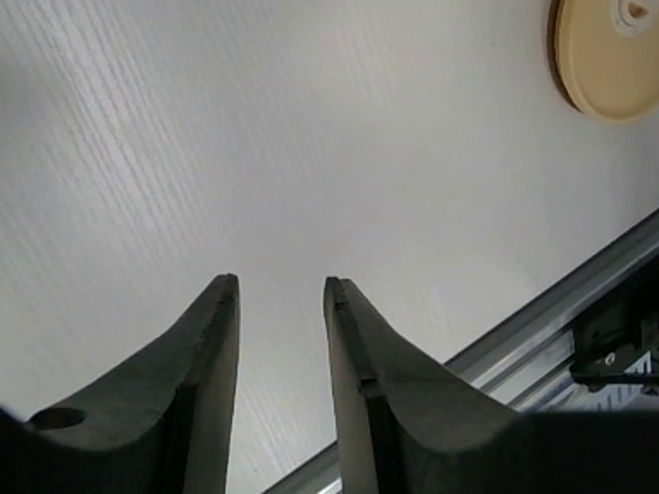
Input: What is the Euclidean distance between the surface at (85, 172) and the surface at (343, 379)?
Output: 176 millimeters
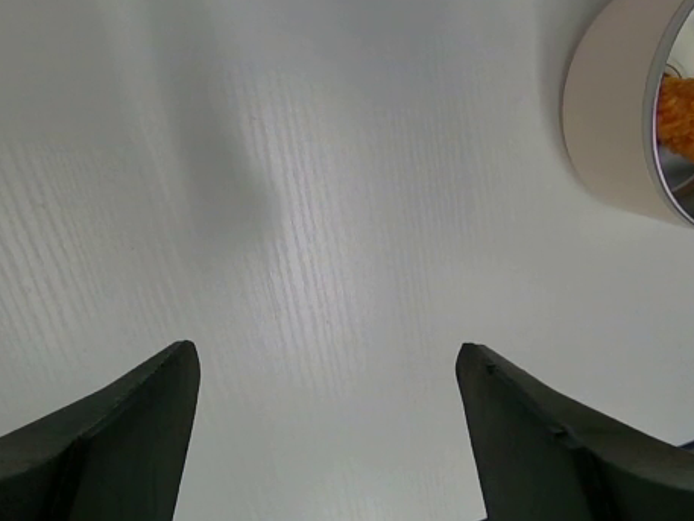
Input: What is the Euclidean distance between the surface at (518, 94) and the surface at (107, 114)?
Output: 183 millimeters
